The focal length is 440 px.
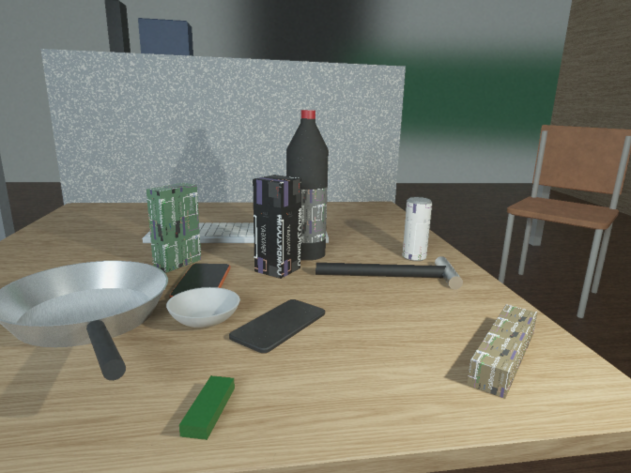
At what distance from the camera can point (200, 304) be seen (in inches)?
28.27

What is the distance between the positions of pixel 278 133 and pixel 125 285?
2.601 feet

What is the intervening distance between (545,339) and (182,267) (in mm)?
665

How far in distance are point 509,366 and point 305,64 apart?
44.61 inches

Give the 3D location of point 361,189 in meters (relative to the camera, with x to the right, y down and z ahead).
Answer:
(0.158, -0.164, 1.516)

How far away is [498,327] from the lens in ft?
1.982

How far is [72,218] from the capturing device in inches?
48.65

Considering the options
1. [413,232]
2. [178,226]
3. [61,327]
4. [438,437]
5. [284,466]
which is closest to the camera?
[284,466]

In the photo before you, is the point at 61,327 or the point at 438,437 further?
the point at 61,327

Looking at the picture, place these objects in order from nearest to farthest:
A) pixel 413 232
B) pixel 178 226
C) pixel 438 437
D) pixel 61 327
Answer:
pixel 438 437 < pixel 61 327 < pixel 178 226 < pixel 413 232

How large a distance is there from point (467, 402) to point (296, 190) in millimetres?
486

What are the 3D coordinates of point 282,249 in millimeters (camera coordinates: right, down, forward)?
(-63, 24, 836)

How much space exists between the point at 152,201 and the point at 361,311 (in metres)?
0.441

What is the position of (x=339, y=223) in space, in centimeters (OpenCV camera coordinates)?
(6.8, -3.6, 124.4)

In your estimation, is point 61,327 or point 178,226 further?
point 178,226

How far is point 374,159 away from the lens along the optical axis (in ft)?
4.891

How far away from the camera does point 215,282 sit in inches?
31.92

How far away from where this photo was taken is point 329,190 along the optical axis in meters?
1.503

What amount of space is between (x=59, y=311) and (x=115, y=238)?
392mm

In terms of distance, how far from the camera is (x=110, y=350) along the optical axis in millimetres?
475

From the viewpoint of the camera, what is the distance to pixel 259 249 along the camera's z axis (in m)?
0.862

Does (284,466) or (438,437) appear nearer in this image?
(284,466)

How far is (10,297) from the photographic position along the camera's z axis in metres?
0.684
